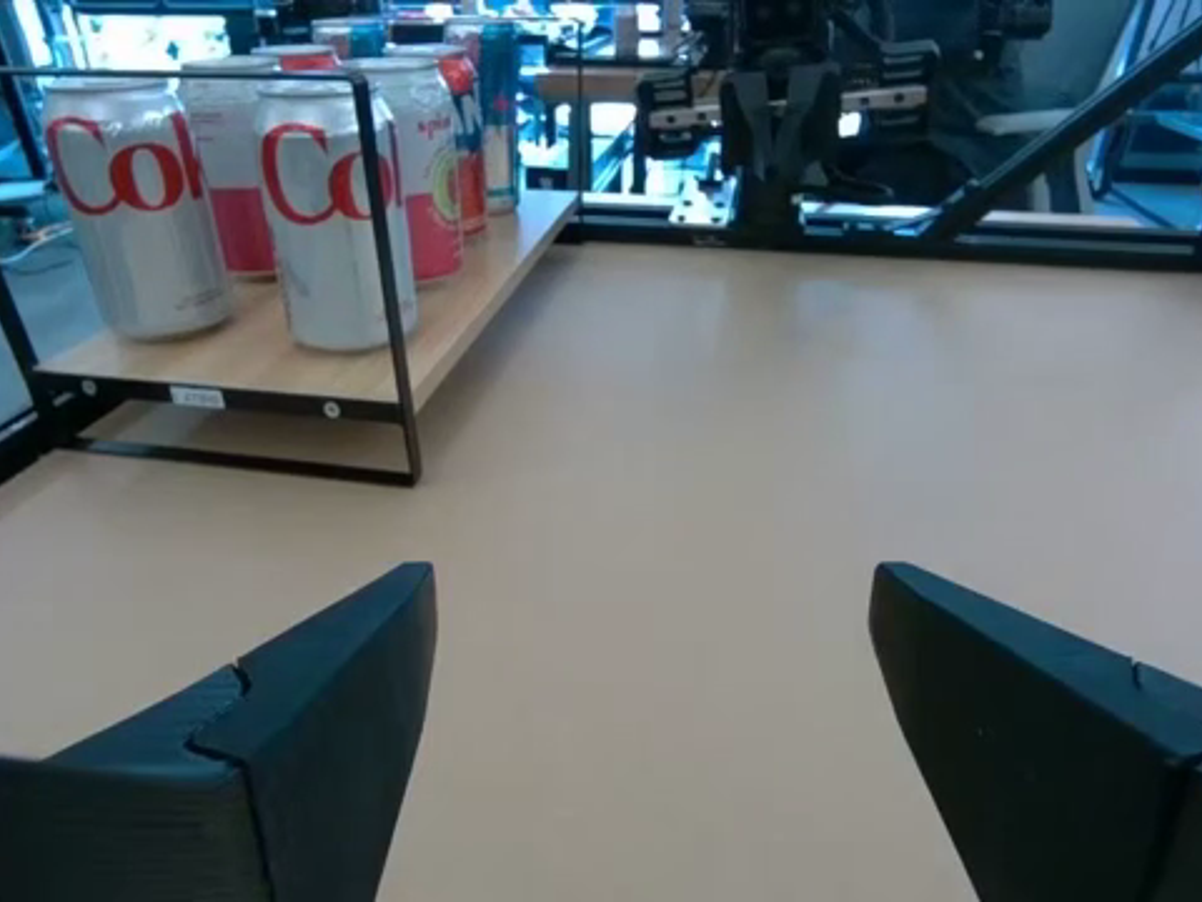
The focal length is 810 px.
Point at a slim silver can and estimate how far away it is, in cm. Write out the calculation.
Pixel: (118, 141)
Edge pixels: (102, 78), (172, 334)
Apparent span = √((172 - 102)² + (334 - 78)²) = 265 px
Actual span ≈ 12.1 cm
Distance = focal length × actual span / apparent span = 810 × 12.1 / 265 = 37.0 cm
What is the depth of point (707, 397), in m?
0.479
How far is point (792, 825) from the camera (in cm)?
24.2
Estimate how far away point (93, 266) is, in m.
0.401
